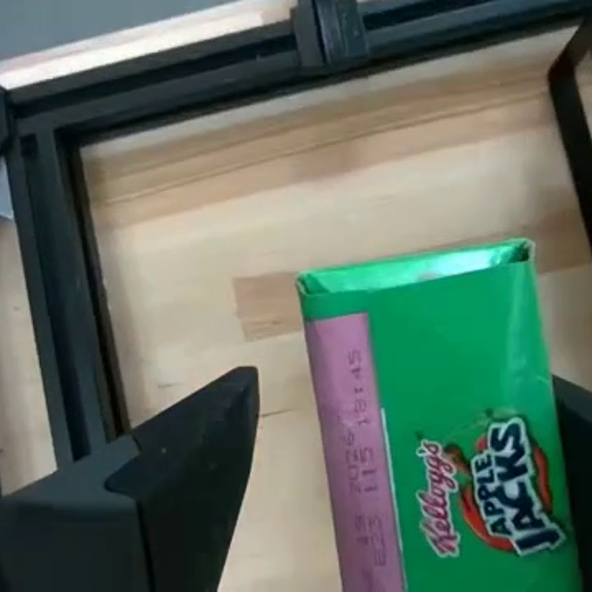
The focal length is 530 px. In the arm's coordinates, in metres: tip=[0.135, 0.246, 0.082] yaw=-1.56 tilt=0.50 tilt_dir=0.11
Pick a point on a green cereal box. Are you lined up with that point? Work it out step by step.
Green cereal box: at (449, 428)
Spot straight below the gripper: (394, 392)
Error right in the picture ≈ 0.008 m
Error up in the picture ≈ -0.004 m
Picture right, in the arm's axes = (cos(yaw), sin(yaw)) = (cos(-1.56), sin(-1.56)) = (0.011, -1.000)
Picture up, in the arm's axes = (-sin(yaw), cos(yaw)) = (1.000, 0.011)
Move = error right × picture right + error up × picture up = 0.008 × (0.011, -1.000) + (-0.004) × (1.000, 0.011) = (-0.004, -0.008) m
Target = tip + move = (0.135, 0.246) + (-0.004, -0.008) = (0.131, 0.238) m
Length of the move = √((-0.004)² + (-0.008)²) = 0.009 m
Lined up (within 0.02 m)? 0.009 < 0.02, so yes
